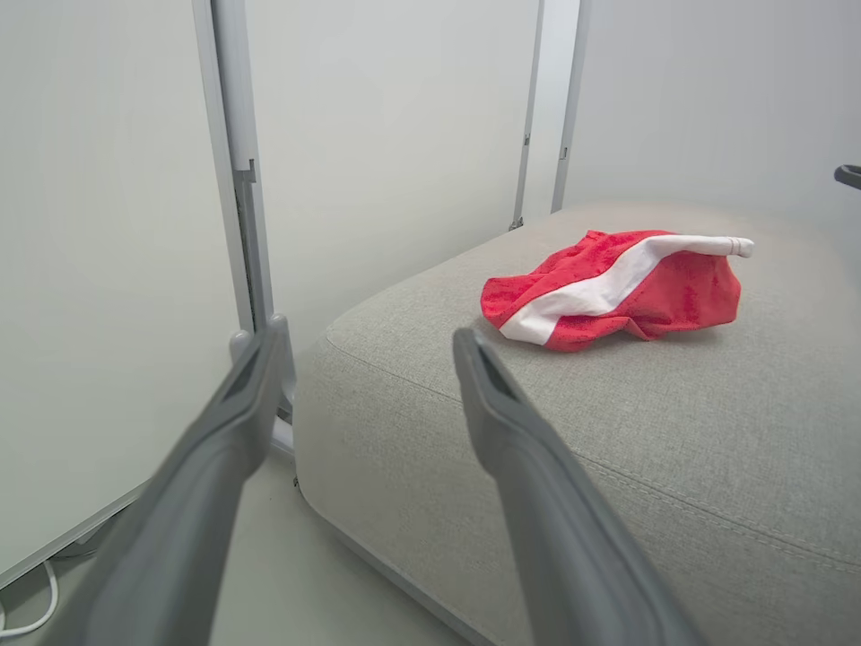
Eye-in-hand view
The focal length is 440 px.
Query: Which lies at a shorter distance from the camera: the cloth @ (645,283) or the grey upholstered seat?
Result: the grey upholstered seat
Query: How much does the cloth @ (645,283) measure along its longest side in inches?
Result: around 8.7 inches
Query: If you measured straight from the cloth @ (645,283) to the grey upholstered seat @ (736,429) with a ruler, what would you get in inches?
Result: around 5.5 inches
